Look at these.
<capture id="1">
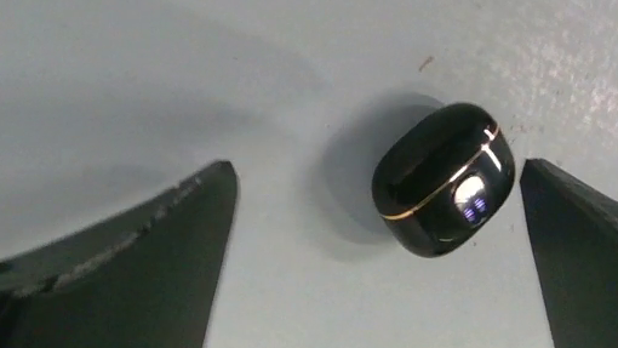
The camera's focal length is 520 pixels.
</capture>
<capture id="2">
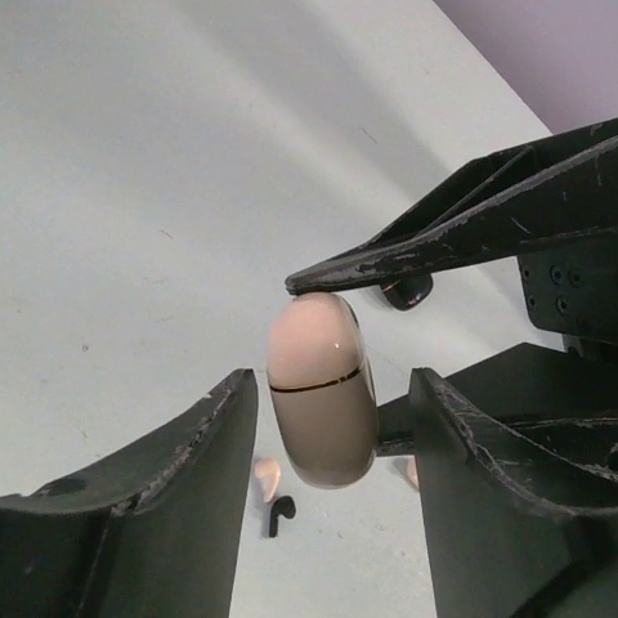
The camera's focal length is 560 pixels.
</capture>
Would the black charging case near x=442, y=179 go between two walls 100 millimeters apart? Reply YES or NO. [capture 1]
YES.
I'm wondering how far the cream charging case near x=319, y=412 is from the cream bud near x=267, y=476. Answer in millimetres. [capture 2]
310
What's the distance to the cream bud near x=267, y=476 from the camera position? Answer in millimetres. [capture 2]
408
